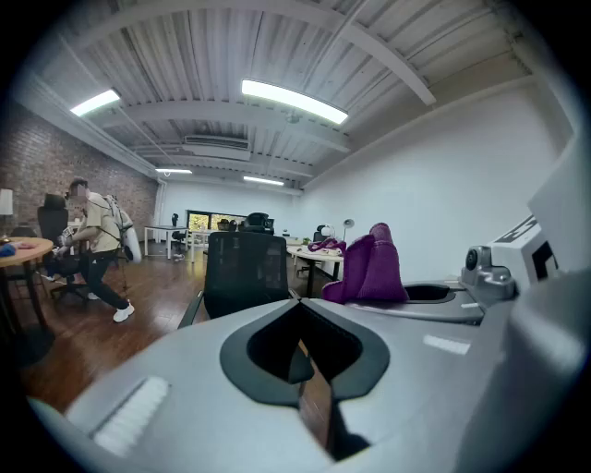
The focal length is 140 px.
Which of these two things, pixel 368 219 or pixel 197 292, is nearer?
pixel 197 292

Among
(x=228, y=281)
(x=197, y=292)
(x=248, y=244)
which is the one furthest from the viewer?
(x=197, y=292)

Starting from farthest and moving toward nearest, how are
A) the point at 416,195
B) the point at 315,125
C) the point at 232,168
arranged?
the point at 232,168 > the point at 315,125 > the point at 416,195

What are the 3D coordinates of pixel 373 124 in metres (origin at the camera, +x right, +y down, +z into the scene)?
(1.301, -1.823, 1.805)

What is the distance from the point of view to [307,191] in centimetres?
460.0

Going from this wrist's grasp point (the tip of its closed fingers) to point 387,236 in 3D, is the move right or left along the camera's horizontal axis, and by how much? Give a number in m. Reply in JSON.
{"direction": "right", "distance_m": 0.073}

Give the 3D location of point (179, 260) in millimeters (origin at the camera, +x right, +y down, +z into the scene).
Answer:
(-2787, 675, 2755)

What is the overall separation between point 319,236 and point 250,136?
2827 mm

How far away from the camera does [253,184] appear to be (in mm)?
4672

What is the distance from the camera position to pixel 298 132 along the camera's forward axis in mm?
2045

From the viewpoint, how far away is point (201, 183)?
4.428m

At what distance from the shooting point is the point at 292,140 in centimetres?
278.7

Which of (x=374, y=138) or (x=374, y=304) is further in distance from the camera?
(x=374, y=138)

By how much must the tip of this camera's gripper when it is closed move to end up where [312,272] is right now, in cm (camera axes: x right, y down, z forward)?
(21.2, 45.8, 166.3)

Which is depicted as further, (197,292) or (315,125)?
(315,125)

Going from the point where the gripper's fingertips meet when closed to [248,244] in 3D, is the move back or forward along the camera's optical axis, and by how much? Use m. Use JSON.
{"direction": "forward", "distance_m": 0.722}

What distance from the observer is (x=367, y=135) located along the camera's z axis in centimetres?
195.1

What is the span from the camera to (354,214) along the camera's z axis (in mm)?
2465

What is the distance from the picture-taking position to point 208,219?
15.479ft

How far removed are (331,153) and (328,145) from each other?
828 millimetres

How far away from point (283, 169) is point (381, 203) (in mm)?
2798

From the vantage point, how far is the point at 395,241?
5.372ft

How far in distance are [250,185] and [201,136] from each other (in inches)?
97.37

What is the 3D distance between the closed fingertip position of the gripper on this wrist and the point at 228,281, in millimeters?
747

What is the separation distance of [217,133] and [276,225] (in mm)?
3722

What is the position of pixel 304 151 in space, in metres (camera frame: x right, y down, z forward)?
(0.213, -2.044, 3.184)

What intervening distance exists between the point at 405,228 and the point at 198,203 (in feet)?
19.374
